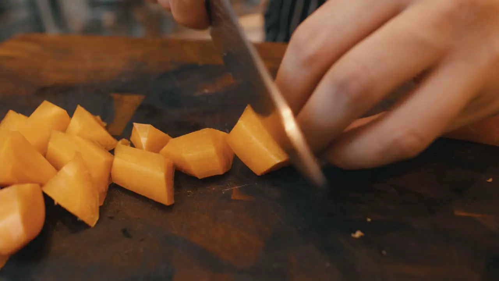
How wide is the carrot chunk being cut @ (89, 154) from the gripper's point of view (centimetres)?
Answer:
1.6 centimetres
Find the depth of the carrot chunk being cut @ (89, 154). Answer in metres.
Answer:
0.205 metres
